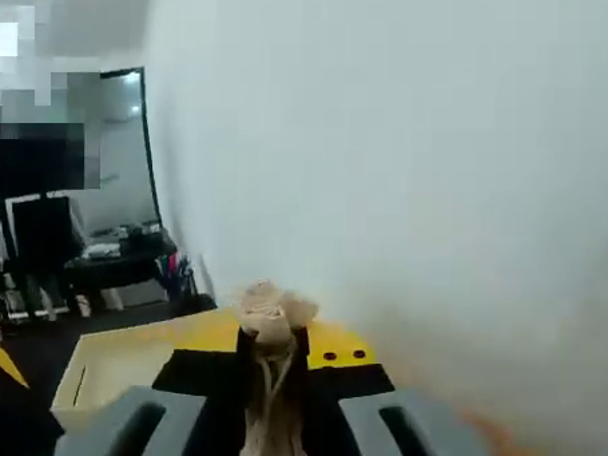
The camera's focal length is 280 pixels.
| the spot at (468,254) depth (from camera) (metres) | 0.118 |
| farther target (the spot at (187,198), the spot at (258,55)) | spot at (187,198) |
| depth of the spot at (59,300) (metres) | 0.856 |
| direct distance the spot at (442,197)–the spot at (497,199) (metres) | 0.029 |
